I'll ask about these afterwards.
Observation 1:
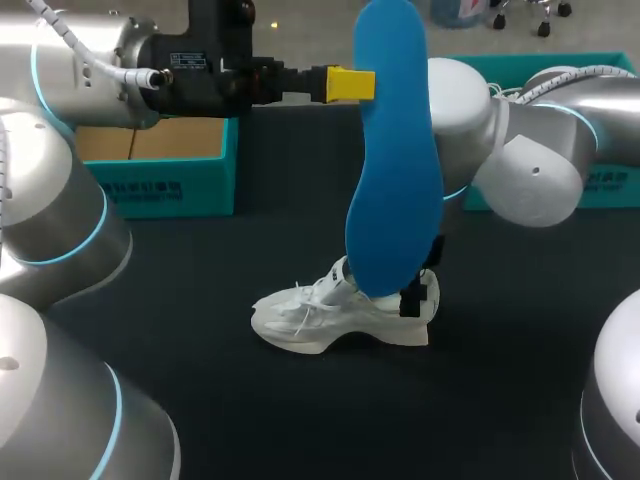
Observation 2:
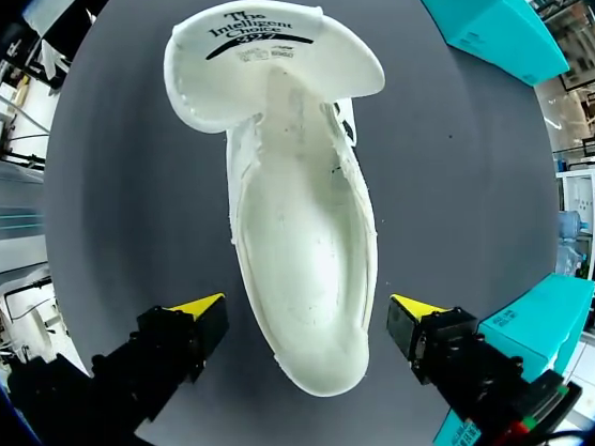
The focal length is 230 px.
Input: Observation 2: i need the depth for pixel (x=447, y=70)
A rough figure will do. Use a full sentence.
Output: Relative to the camera, pixel (x=447, y=70) sits at a depth of 20 cm.
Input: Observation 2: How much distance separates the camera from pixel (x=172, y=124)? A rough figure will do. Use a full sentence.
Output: From where the picture was taken, pixel (x=172, y=124) is about 19 cm away.
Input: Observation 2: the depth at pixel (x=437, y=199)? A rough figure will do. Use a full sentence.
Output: The camera sees pixel (x=437, y=199) at a depth of 21 cm.
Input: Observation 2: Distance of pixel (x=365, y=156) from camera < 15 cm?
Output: no
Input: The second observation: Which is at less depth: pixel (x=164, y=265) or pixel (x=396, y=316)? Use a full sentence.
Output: Of pixel (x=164, y=265) and pixel (x=396, y=316), nearest the camera position is pixel (x=396, y=316).
